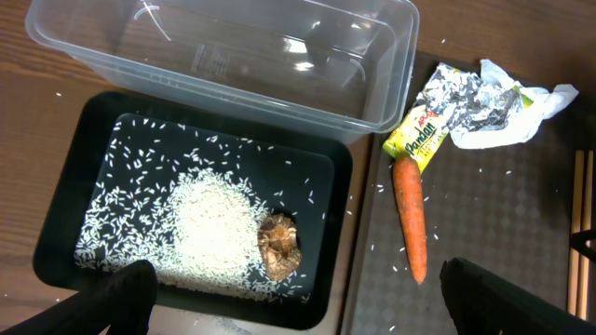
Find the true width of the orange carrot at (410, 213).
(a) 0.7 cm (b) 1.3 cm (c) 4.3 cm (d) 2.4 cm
d
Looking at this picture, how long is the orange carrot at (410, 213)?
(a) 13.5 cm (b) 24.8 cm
a
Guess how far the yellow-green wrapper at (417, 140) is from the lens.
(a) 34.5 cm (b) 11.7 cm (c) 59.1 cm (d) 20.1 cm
a
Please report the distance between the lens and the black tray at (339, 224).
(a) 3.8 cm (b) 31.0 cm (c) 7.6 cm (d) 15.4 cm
b
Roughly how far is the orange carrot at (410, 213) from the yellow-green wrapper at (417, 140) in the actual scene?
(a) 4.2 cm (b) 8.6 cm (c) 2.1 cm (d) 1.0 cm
b
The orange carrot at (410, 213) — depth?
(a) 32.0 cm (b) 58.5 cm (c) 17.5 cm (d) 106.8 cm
a
